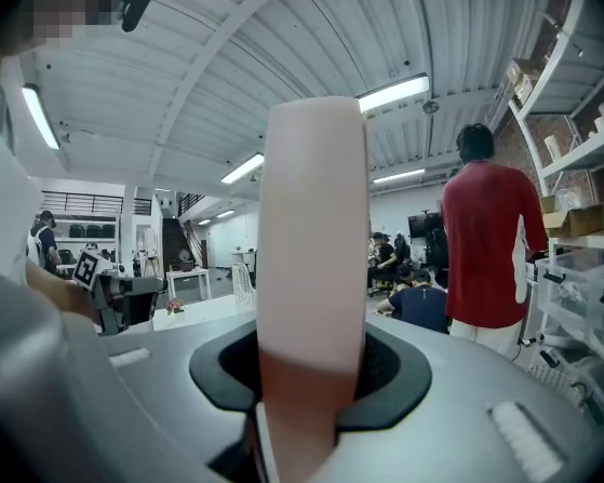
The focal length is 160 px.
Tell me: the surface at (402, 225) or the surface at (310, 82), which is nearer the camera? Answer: surface at (310, 82)
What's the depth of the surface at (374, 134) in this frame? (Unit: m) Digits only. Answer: 2.34
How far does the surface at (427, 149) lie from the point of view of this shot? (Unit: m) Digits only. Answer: 2.73
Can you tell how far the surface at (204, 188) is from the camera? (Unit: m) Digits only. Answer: 3.89
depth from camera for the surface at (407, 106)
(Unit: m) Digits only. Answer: 1.57
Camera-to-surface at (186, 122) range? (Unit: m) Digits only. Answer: 1.68
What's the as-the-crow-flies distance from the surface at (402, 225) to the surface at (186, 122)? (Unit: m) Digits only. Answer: 5.99
